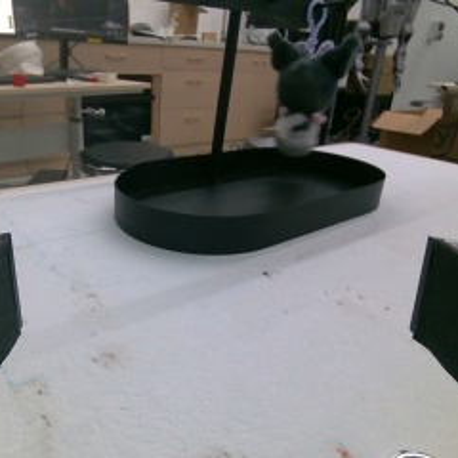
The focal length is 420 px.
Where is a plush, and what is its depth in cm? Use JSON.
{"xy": [312, 69], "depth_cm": 42.1}
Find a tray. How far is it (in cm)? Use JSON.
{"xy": [228, 203], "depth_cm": 39.6}
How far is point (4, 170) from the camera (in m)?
2.37
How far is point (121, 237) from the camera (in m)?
0.32
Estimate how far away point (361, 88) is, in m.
3.24
